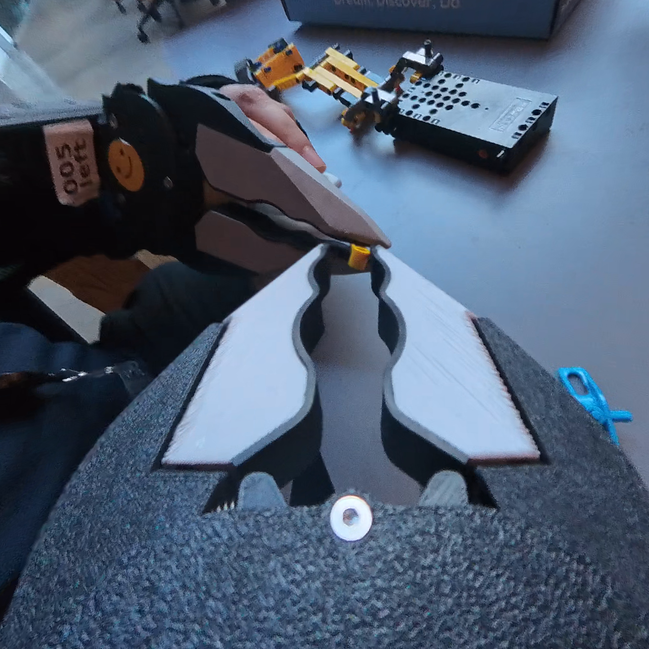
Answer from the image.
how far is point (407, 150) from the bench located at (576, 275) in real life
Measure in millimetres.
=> approx. 159 millimetres
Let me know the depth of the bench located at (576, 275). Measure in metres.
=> approx. 0.187 metres
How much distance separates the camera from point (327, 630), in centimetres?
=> approx. 4.6 centimetres
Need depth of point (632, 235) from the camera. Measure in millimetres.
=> approx. 185 millimetres
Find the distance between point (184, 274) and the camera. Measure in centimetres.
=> approx. 44.6 centimetres
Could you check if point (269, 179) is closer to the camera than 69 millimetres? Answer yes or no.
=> no
